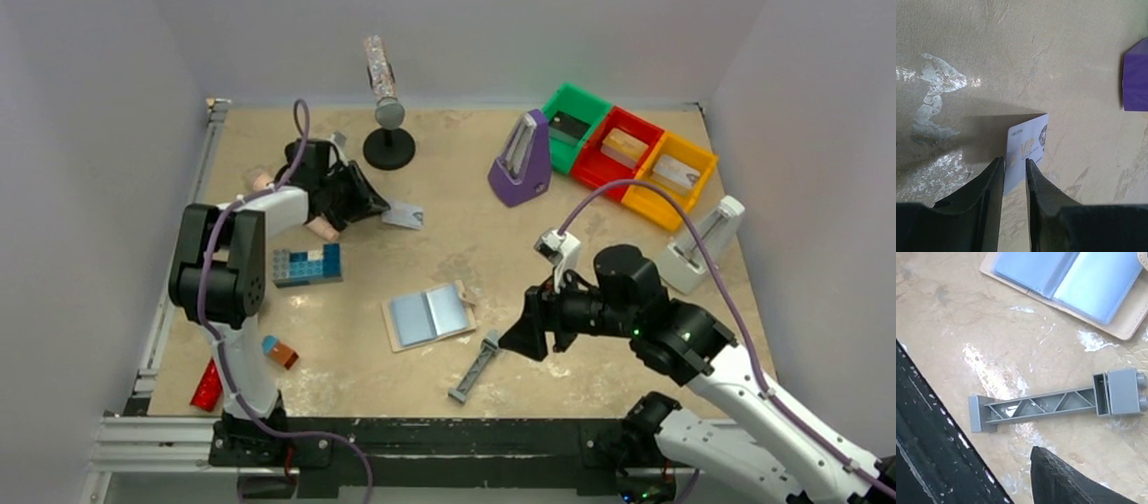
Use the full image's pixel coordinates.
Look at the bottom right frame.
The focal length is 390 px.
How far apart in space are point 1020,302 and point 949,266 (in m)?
0.092

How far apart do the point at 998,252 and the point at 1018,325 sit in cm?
7.4

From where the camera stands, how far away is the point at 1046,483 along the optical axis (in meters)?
0.119

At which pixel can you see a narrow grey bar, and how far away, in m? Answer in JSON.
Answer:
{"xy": [1053, 403], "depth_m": 0.314}

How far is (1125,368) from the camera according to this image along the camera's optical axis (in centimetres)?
31.5

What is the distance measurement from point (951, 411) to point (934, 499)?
87 millimetres

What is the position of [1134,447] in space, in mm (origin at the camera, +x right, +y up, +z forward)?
(84, -53, 305)

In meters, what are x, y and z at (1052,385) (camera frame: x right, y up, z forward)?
(0.025, -0.007, 0.335)

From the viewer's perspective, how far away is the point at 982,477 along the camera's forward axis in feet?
1.133

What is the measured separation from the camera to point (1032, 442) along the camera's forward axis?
0.335 m

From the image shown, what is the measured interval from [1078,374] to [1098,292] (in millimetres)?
65

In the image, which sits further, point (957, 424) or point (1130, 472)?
point (957, 424)

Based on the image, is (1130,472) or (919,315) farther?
(919,315)

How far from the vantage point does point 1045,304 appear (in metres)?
0.348

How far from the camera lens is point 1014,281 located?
1.148 feet

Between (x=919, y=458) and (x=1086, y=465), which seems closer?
(x=1086, y=465)

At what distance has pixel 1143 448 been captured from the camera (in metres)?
0.302

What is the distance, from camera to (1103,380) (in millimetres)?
294
